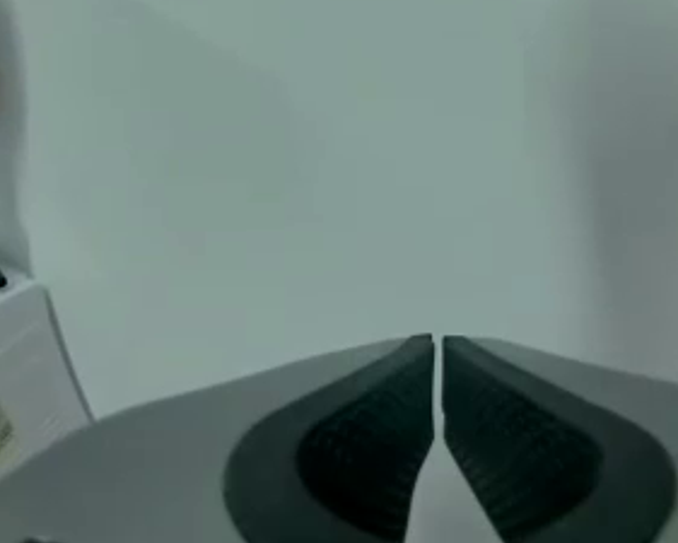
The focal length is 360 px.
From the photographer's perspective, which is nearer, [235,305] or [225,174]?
[225,174]

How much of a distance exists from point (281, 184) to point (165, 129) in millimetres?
144

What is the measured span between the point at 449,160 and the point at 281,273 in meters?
0.226

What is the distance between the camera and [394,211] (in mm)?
382

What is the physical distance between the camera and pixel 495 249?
0.388m

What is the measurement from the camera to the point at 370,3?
0.294 meters

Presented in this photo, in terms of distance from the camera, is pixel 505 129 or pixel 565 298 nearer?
pixel 505 129

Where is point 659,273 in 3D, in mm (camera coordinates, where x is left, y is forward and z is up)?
(-421, 381, -32)

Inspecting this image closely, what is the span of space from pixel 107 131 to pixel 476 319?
1.586 feet

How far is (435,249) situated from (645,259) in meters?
0.287

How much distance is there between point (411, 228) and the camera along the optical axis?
38.8cm

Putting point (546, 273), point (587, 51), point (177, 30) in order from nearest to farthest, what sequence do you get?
point (587, 51)
point (177, 30)
point (546, 273)

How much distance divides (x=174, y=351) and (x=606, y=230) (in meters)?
0.567

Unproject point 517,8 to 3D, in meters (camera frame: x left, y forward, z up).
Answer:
(-0.174, 0.272, 0.263)

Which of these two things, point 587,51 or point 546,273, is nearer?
point 587,51

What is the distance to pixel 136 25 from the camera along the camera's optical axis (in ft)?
1.087

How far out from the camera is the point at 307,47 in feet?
1.052

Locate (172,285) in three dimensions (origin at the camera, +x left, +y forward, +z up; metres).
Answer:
(0.201, 0.455, -0.023)

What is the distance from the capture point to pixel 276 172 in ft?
1.246

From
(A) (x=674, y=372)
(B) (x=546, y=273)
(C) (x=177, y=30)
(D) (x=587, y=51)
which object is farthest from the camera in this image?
(A) (x=674, y=372)

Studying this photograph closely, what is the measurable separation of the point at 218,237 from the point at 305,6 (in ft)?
0.874

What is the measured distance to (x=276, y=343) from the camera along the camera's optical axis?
1.543 feet

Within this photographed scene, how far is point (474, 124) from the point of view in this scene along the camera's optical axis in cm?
33.2
